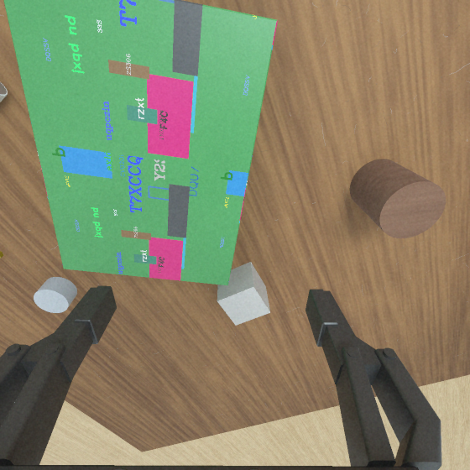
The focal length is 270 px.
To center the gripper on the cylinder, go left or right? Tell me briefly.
The answer is right.
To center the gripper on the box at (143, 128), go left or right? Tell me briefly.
The answer is left.
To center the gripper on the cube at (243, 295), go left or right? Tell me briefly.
The answer is right.
